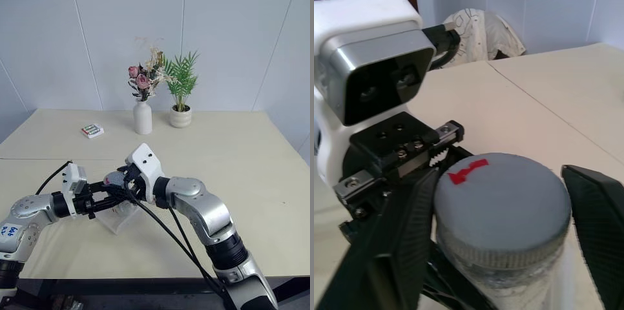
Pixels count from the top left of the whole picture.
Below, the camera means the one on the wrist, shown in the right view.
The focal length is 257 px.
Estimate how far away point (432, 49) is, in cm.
10.4
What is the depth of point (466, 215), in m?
0.08
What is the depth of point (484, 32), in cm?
116.9
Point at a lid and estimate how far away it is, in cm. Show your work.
Position in the image: (501, 207)
Edges: (435, 211), (570, 211)
Size in pixels = 570 - 435 = 135 px
Actual size ≈ 4.5 cm
Depth = focal length × actual size / size in pixels = 257 × 4.5 / 135 = 8.6 cm
